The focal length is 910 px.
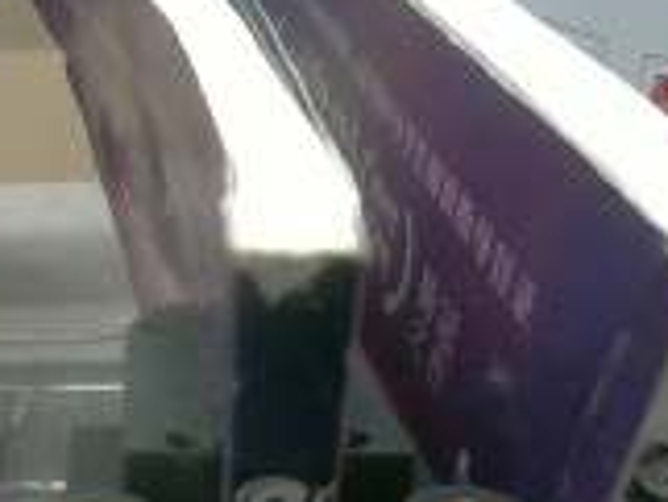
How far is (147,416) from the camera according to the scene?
8.0 centimetres

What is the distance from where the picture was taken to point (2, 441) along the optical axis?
0.818 ft

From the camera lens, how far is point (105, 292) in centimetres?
178.2

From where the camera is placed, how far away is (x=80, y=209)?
2105 mm

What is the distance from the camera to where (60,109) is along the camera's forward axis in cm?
140.2

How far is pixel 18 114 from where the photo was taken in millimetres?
1393

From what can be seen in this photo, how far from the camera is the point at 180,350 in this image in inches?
3.67

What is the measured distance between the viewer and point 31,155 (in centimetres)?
143.1

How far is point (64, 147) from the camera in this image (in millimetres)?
1434
